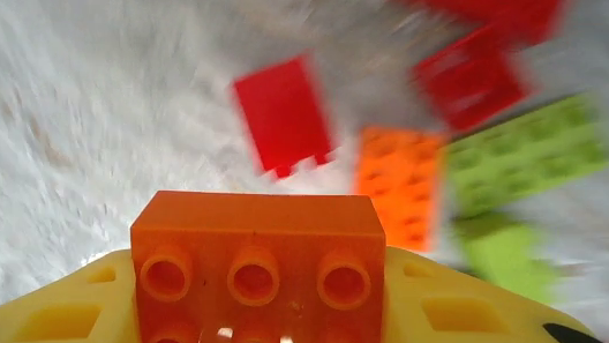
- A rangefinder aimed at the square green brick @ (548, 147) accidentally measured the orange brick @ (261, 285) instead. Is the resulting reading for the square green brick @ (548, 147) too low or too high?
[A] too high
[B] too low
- B
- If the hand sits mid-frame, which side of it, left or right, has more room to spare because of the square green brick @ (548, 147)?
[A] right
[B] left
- B
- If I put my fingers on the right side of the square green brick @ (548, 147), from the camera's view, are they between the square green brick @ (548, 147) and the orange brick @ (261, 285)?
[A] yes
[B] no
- B
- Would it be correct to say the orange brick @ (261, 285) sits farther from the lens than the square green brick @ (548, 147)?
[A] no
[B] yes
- A
